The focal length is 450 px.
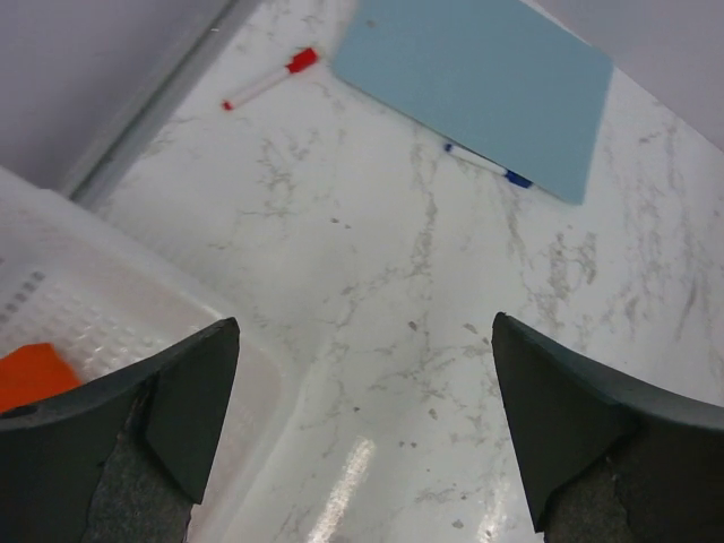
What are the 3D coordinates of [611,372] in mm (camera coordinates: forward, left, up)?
(95, -53, -22)

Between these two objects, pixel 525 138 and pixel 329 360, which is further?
pixel 525 138

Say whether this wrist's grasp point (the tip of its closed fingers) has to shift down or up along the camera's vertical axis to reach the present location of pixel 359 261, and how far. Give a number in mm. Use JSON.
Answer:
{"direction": "up", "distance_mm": 30}

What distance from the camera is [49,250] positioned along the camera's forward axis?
0.322 metres

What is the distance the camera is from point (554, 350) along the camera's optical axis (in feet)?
0.362

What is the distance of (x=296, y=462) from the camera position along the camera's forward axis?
38.1 centimetres

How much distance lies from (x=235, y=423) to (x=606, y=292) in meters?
0.414

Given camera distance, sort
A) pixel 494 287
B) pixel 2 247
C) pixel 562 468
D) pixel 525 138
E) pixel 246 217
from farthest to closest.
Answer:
1. pixel 525 138
2. pixel 494 287
3. pixel 246 217
4. pixel 2 247
5. pixel 562 468

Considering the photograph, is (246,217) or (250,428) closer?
(250,428)

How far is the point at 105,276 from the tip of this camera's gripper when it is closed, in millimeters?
251

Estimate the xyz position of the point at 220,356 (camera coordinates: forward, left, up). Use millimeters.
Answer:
(131, 44, -25)

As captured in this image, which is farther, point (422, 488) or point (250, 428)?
point (422, 488)

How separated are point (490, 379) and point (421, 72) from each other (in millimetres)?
324

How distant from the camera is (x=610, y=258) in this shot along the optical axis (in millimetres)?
505

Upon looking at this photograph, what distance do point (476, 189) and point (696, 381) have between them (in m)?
0.348

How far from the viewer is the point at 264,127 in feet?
1.361

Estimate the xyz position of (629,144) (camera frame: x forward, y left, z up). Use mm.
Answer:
(538, -320, 158)

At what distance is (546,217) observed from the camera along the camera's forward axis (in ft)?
1.602

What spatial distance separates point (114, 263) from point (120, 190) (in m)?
0.122

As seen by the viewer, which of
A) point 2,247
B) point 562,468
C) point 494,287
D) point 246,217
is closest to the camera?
point 562,468

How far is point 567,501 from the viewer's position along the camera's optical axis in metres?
0.094

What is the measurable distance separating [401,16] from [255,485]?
47.8cm

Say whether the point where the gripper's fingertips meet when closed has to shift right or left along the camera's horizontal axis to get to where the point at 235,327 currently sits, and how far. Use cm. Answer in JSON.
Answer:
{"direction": "left", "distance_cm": 4.3}

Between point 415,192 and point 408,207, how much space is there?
0.058 ft

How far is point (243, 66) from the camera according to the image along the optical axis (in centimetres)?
41.8

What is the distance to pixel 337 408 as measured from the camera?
396 millimetres

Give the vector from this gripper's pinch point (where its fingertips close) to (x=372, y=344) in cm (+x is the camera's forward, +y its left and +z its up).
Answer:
(26.5, -0.6, -4.8)
